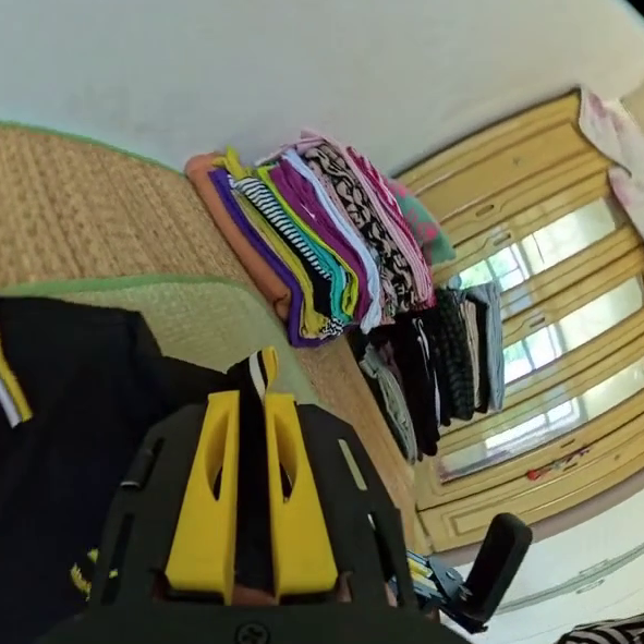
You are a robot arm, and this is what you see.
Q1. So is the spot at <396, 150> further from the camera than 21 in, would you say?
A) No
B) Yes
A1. B

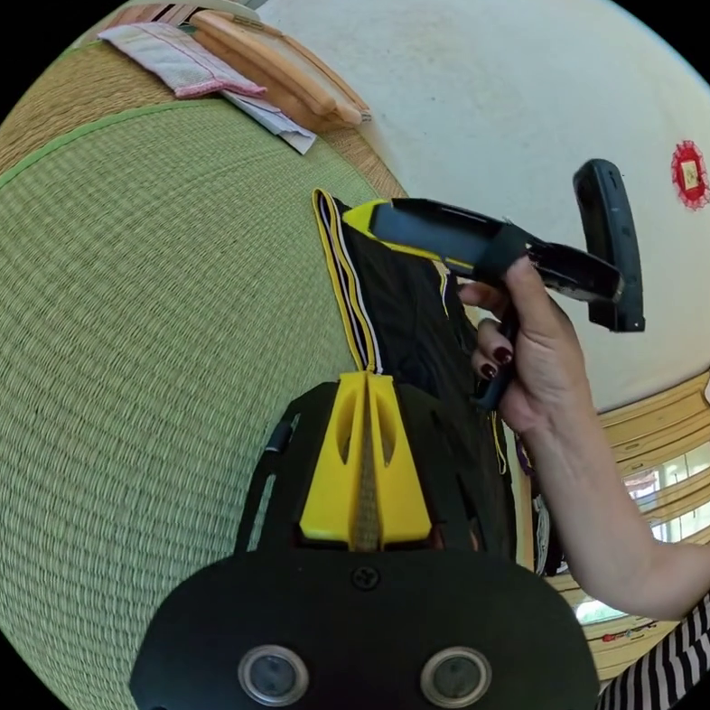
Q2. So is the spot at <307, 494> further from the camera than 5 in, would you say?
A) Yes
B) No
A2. B

